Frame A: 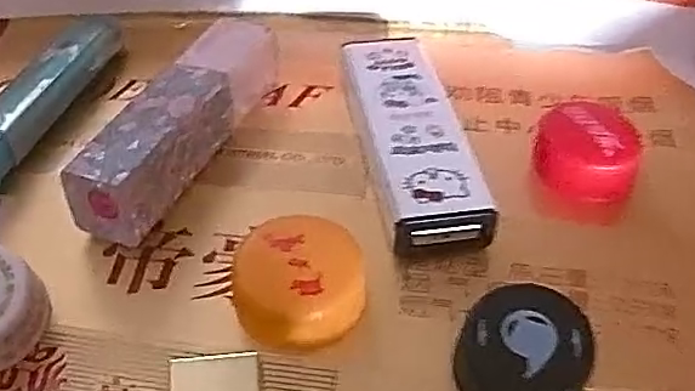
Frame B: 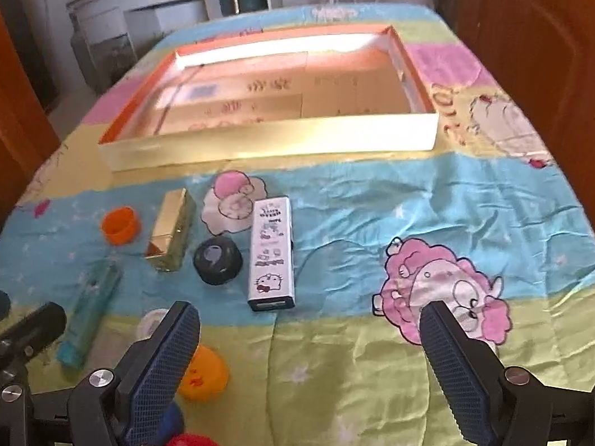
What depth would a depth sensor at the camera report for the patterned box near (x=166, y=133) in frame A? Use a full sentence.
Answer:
The distance from the camera to the patterned box near (x=166, y=133) in frame A is 18.2 centimetres.
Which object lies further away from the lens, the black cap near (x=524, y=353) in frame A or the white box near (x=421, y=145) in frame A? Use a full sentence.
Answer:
Of the black cap near (x=524, y=353) in frame A and the white box near (x=421, y=145) in frame A, the one farther from the camera is the white box.
